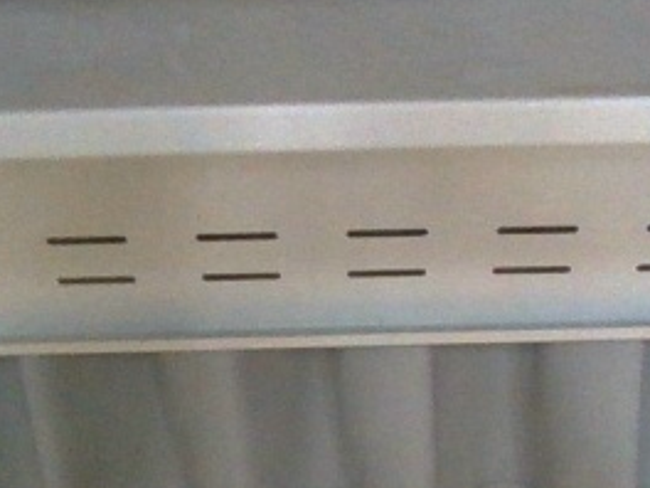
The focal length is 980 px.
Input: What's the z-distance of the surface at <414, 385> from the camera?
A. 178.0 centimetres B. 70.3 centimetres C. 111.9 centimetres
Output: B
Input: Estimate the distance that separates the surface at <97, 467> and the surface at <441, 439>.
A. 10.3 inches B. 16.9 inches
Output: A
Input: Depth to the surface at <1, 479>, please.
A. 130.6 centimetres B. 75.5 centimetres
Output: B
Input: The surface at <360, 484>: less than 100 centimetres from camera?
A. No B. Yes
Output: B
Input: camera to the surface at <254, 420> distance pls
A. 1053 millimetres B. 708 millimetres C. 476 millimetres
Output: B
